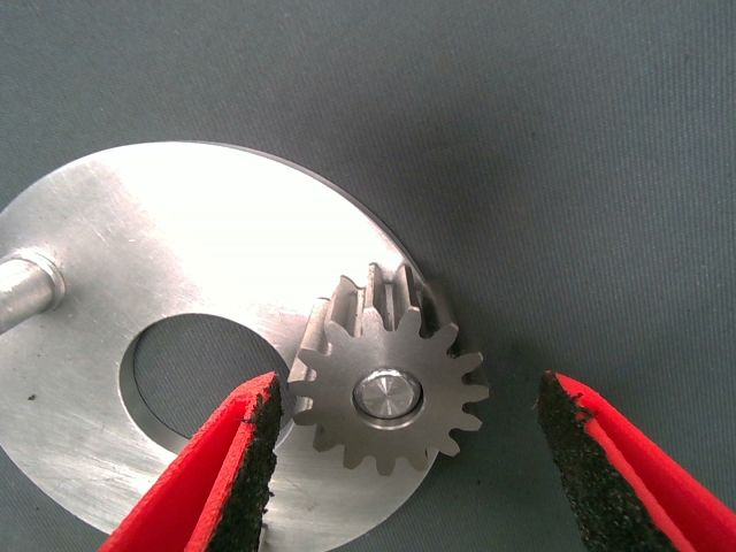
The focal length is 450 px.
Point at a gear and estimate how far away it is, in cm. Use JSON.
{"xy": [389, 391], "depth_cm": 9.0}
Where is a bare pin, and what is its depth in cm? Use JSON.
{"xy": [23, 288], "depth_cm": 10.0}
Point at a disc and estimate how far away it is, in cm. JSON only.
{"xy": [173, 229], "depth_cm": 10.3}
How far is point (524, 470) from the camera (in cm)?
13.4
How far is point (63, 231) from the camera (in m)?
0.105
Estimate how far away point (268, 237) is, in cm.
10.4
